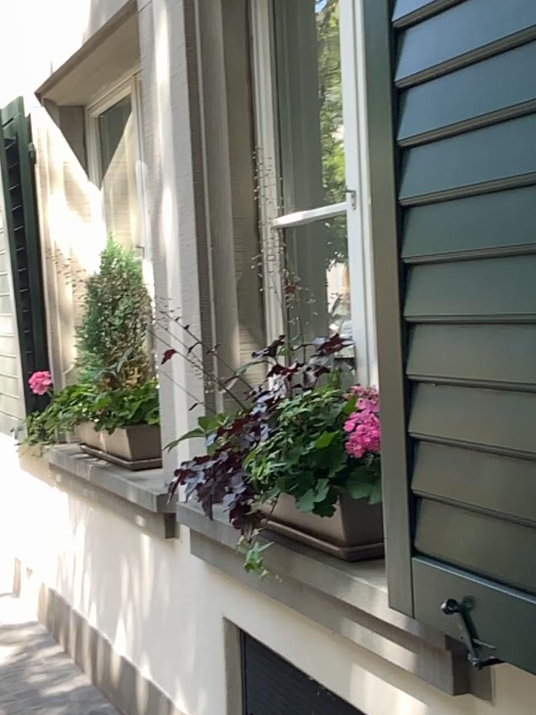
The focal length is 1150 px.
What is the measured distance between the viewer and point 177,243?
3237 mm

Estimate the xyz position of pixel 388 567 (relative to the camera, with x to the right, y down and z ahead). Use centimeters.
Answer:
(21, 36, 201)

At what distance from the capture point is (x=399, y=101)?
185 centimetres

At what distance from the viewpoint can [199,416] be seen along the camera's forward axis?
287 centimetres

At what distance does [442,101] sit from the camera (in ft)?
5.72

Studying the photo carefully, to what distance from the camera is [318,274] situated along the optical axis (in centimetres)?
306

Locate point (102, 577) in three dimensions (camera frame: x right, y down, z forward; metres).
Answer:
(-0.62, 0.82, 4.33)

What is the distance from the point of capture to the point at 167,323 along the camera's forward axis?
3346 mm

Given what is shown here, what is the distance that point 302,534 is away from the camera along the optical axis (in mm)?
2317

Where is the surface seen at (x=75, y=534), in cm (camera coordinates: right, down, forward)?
(-81, 74, 485)

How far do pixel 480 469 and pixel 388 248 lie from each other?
0.41 metres

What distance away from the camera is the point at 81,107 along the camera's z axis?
4751mm

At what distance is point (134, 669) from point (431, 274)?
255cm

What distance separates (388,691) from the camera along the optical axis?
7.38ft
